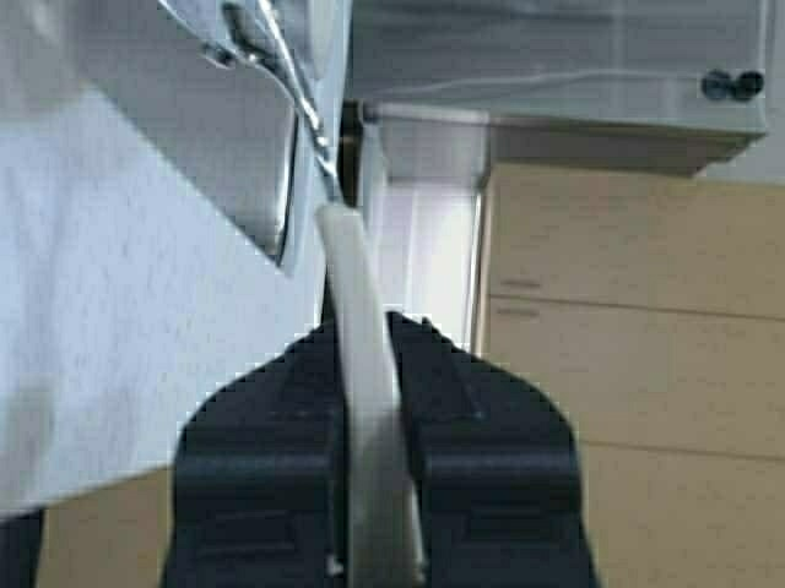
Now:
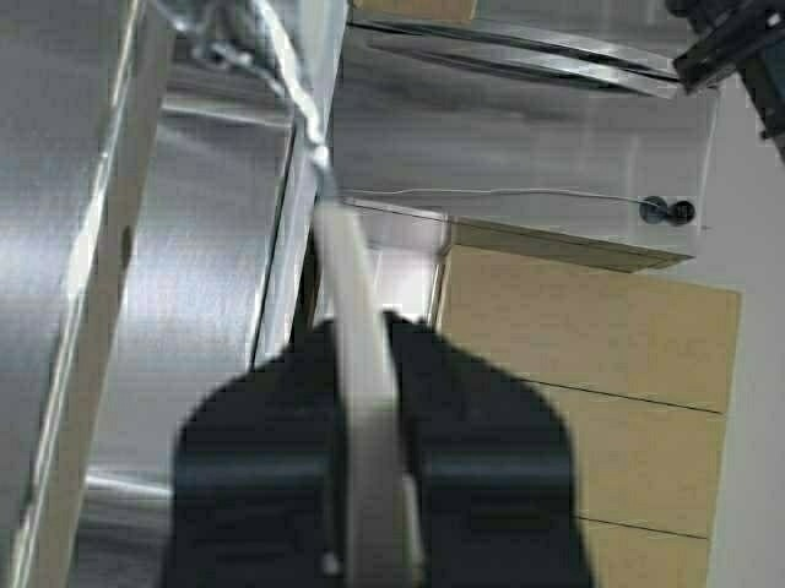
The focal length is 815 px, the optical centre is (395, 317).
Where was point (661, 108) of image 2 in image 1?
out of view
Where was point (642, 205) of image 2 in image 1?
[702, 81]
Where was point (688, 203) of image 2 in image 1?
[755, 74]
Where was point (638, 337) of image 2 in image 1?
[705, 246]
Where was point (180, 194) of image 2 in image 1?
out of view
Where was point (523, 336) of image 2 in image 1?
[578, 257]
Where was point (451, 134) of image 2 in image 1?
[487, 26]
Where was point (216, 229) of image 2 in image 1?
out of view
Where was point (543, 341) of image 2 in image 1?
[601, 260]
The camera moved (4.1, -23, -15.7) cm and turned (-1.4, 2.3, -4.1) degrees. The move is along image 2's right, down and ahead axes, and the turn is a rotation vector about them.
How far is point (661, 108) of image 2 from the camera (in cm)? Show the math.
In image 1: out of view, so can't triangulate
Depth ~ 185.5 cm
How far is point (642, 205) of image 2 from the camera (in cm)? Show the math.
In image 1: (702, 81)
Lens distortion: small
Corrected for the turn = (702, 81) rotated by (1.4, -2.3, 4.1) degrees = (684, 84)
Disparity in y = 84 - 205 = -121 px
Pixels from centre = 84 - 317 = -233 px
Depth = (focal length * move down - pixels from centre * move ahead) / disparity = (815 * (-23) - (-233) * (-15.7)) / (-121) = (-18745 - 3658.1) / (-121) = -22403.1 / (-121) = 185.1 cm
